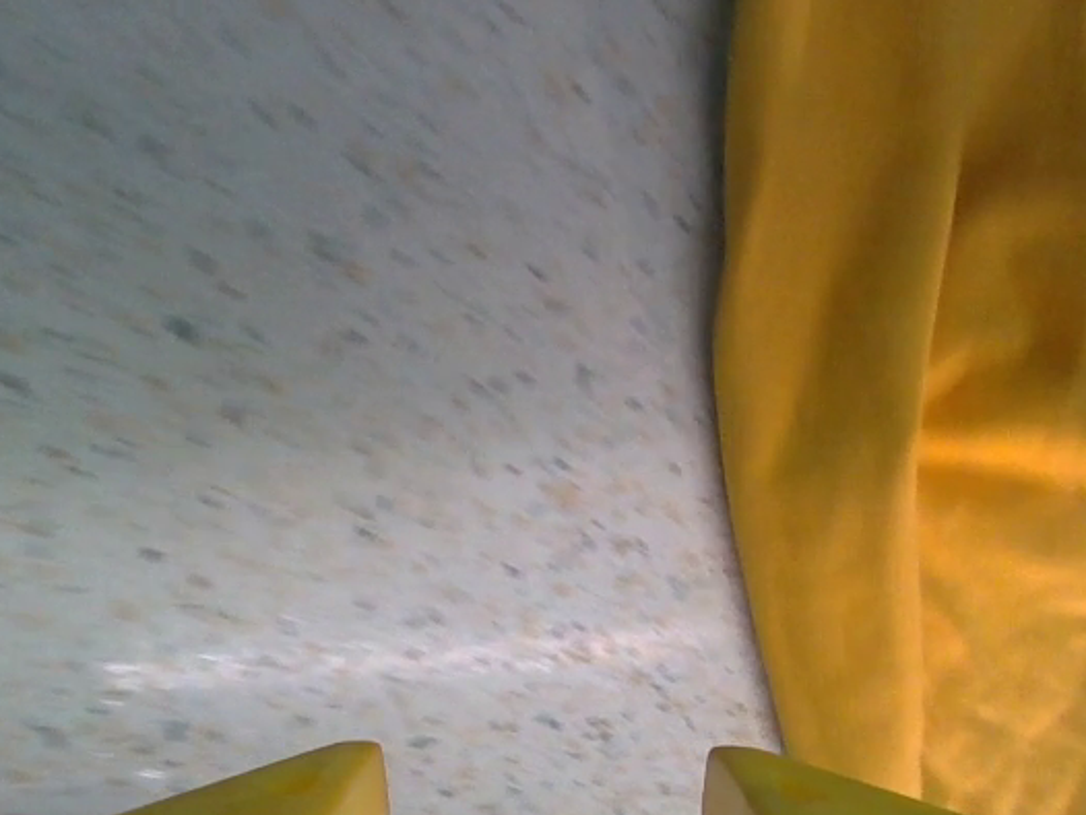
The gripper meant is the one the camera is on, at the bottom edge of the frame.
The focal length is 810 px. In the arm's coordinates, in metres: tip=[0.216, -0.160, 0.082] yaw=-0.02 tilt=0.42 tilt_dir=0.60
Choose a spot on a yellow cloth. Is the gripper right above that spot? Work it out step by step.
Yellow cloth: pixel (956, 320)
Spot straight below the gripper: (422, 590)
Offset right in the picture ≈ 0.118 m
Offset up in the picture ≈ 0.051 m
Picture right, in the arm's axes = (cos(yaw), sin(yaw)) = (cos(-0.02), sin(-0.02)) = (1.000, -0.020)
Picture up, in the arm's axes = (-sin(yaw), cos(yaw)) = (0.020, 1.000)
Move = offset right · picture right + offset up · picture up = 0.118 · (1.000, -0.020) + 0.051 · (0.020, 1.000) = (0.119, 0.049) m
Goal = tip + move = (0.216, -0.160) + (0.119, 0.049) = (0.335, -0.111) m
Length of the move = √(0.119² + 0.049²) = 0.129 m
Lined up (within 0.02 m)? 0.129 ≥ 0.02, so no
